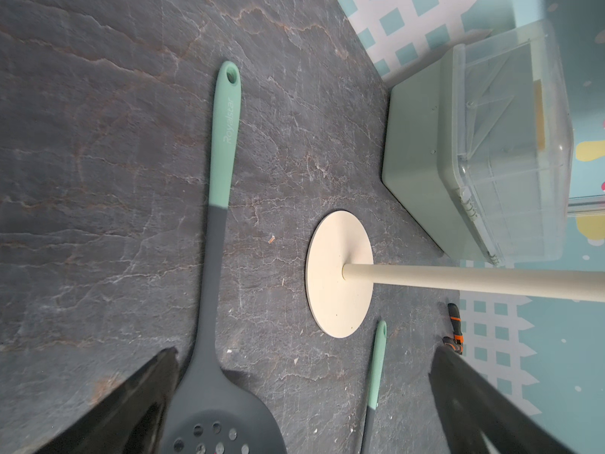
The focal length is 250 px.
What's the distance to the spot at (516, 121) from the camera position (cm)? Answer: Somewhere near 29.9 cm.
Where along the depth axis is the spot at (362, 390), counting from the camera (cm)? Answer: Looks like 33.1 cm.
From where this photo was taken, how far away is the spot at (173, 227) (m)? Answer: Approximately 0.172 m.
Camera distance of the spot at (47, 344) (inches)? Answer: It's 5.0 in away.
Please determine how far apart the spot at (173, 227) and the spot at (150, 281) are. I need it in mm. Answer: Straight line: 35 mm.
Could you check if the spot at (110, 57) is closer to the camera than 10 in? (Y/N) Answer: Y.
